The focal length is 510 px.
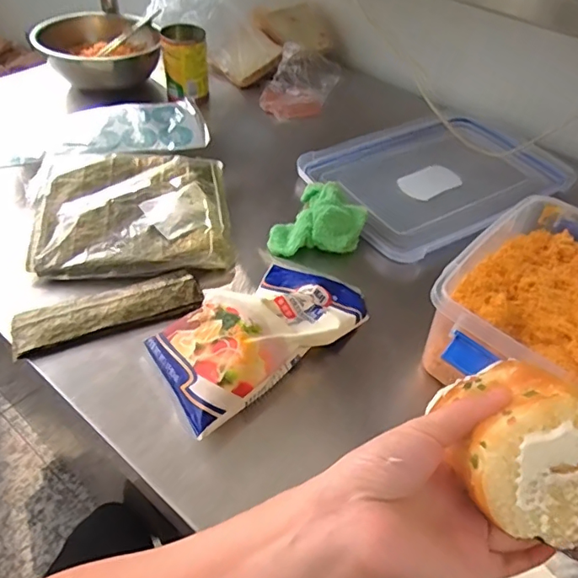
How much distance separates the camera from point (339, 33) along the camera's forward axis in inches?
41.42

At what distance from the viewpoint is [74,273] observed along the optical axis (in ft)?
1.911

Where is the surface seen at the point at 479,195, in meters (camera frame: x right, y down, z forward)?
(0.283, -0.138, 0.761)

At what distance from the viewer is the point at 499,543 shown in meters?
0.289

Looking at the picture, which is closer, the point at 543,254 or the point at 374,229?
the point at 543,254

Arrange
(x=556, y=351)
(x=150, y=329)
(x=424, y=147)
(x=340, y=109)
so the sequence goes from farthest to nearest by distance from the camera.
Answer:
(x=340, y=109) > (x=424, y=147) > (x=150, y=329) > (x=556, y=351)

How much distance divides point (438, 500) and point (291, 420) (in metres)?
0.206

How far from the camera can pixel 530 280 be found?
0.510m

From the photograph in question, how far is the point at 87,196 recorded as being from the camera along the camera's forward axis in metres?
0.646

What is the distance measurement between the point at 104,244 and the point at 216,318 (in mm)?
201

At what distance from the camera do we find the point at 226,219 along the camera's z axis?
2.157 feet

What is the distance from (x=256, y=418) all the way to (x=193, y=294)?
0.166 meters

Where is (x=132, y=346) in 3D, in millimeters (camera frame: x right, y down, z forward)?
(-162, 60, 533)

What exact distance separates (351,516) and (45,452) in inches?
51.23

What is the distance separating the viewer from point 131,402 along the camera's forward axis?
0.494m

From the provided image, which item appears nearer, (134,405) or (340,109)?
(134,405)

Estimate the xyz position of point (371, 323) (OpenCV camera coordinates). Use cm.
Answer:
(9.3, 4.0, 58.1)

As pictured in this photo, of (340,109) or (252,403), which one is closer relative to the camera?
(252,403)

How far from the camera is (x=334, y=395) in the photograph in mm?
508

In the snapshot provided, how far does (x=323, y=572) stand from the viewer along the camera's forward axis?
247 millimetres

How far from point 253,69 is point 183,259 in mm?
559

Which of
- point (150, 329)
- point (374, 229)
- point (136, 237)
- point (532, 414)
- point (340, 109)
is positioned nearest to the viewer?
point (532, 414)

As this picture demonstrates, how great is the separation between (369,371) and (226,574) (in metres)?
0.297
